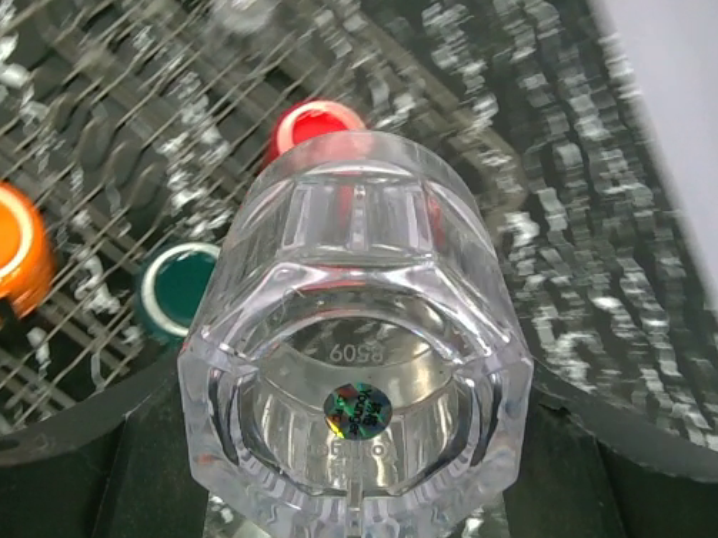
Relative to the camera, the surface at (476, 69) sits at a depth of 67 cm.
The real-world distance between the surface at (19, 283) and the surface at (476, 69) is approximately 54 cm.
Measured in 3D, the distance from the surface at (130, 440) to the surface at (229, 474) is 3 cm.
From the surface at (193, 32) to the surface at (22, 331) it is 32 cm.
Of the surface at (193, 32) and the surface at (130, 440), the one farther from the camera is the surface at (193, 32).
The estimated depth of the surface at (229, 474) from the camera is 11 cm.
